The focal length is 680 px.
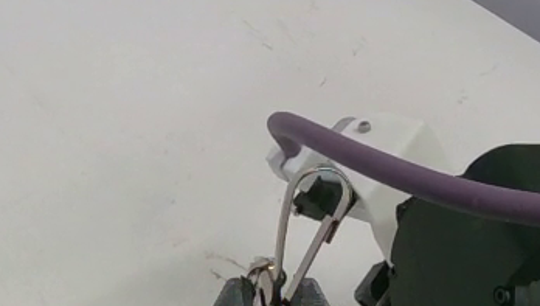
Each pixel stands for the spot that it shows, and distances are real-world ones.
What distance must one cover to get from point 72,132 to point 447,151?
1.006ft

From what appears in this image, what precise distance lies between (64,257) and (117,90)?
0.578 ft

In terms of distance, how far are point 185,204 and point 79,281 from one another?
0.315ft

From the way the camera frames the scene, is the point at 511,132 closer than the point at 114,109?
No

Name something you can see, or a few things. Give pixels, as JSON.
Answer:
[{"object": "keyring", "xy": [306, 219]}]

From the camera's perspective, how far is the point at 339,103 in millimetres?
598

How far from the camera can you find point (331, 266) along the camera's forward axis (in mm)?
457

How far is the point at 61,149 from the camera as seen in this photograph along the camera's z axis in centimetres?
49.7

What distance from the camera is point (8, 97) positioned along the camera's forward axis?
0.53 metres

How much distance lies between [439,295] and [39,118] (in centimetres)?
39.7

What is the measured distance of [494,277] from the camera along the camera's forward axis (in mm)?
183

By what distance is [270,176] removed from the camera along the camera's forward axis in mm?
514

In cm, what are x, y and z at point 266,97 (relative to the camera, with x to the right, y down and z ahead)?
(-0.3, -4.7, 58.5)

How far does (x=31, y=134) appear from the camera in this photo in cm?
50.2

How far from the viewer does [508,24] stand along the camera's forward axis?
763mm

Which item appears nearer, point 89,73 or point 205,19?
point 89,73

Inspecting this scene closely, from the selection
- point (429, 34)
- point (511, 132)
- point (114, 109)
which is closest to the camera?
point (114, 109)

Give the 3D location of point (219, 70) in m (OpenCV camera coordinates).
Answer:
(-0.044, -0.071, 0.602)
